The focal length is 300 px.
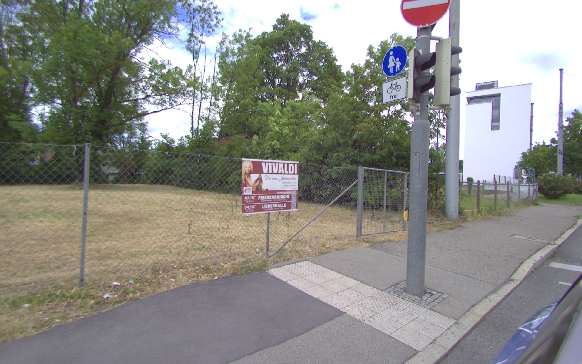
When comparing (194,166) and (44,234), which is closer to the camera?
(44,234)

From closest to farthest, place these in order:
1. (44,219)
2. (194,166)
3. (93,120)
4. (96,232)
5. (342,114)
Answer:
(96,232) → (44,219) → (342,114) → (93,120) → (194,166)

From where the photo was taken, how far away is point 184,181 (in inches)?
800

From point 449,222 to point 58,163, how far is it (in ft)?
94.1

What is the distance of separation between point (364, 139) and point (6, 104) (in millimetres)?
25323

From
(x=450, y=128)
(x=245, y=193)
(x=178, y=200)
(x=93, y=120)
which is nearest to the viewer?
(x=245, y=193)

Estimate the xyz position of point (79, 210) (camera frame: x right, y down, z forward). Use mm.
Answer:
(-5839, 851, 8464)

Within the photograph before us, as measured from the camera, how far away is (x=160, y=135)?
2568 cm

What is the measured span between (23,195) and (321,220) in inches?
432

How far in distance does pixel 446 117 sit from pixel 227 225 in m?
7.59

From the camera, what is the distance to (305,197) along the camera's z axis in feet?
44.3

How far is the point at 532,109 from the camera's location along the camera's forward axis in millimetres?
70716

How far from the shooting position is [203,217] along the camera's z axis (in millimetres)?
8022

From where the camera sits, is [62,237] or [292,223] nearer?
[62,237]

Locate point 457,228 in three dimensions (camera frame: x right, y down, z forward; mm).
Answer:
(4737, 1330, 8383)

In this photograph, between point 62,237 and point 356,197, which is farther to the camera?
point 356,197

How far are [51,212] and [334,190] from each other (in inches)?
356

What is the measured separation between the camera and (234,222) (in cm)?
773

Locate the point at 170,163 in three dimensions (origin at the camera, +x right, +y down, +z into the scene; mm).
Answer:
(-8775, -1062, 22621)

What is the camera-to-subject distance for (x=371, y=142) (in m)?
10.8

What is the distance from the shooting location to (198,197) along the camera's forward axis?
40.1 feet

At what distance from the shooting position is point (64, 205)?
921cm

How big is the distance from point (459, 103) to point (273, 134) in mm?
8480
